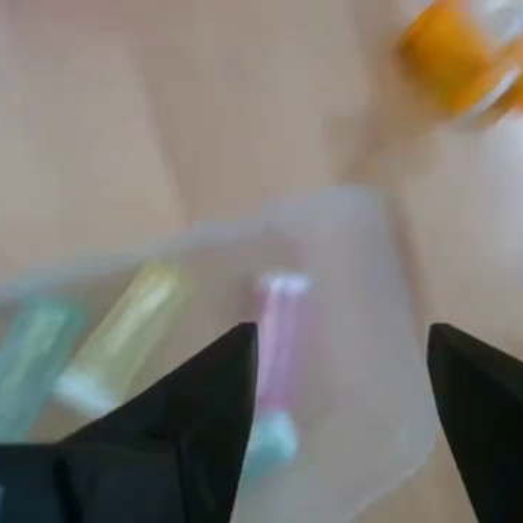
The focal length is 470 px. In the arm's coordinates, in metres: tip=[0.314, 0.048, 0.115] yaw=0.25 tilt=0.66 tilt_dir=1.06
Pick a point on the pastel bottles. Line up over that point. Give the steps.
Pastel bottles: pixel (138, 333)
Going straight down, the gripper lands at: (202, 324)
Gap right in the picture ≈ -0.029 m
Gap up in the picture ≈ -0.004 m
Picture right, in the arm's axes = (cos(yaw), sin(yaw)) = (cos(0.25), sin(0.25)) = (0.969, 0.247)
Picture up, in the arm's axes = (-sin(yaw), cos(yaw)) = (-0.247, 0.969)
Move = gap right × picture right + gap up × picture up = -0.029 × (0.969, 0.247) + (-0.004) × (-0.247, 0.969) = (-0.027, -0.011) m
New position = tip + move = (0.314, 0.048) + (-0.027, -0.011) = (0.287, 0.037) m
Distance to move = √((-0.027)² + (-0.011)²) = 0.029 m
Lined up before moving (within 0.02 m)? 0.029 ≥ 0.02, so no
